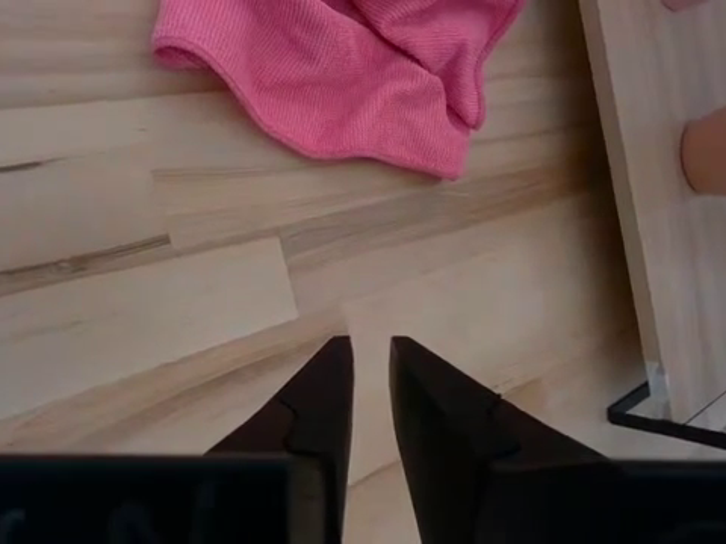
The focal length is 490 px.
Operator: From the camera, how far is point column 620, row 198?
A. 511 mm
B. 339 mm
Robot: B
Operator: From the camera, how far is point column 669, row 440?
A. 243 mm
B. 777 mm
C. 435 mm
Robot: C
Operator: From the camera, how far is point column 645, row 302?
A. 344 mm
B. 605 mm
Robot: A
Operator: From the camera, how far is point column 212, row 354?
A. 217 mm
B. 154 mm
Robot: A
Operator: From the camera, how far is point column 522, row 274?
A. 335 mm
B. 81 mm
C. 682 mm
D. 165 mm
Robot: A
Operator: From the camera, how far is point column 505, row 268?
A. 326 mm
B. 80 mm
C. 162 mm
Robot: A
